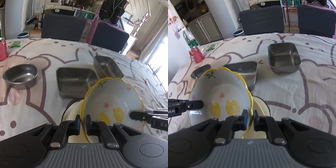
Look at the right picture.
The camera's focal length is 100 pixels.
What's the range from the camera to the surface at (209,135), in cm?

6.1 cm

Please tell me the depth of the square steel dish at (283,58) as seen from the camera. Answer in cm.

37.4 cm

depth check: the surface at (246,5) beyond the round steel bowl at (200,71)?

yep

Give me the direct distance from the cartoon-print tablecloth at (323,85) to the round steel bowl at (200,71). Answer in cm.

50.4 cm

